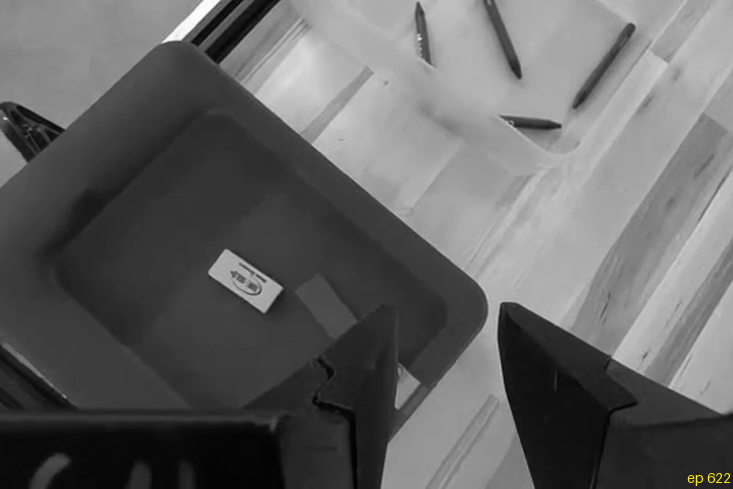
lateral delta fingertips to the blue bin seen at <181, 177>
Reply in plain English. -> Best guess: 18.0 cm to the left.
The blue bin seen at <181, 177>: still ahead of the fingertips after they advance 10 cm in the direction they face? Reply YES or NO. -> YES.
